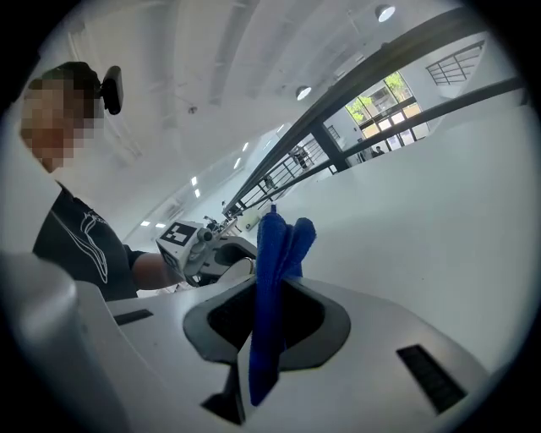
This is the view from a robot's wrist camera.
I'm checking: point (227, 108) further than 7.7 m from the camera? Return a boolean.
False
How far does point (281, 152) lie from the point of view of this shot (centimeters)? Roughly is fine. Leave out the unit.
70
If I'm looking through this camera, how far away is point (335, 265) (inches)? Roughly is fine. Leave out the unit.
7
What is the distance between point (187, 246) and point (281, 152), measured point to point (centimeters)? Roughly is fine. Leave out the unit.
69
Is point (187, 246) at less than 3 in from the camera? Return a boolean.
False
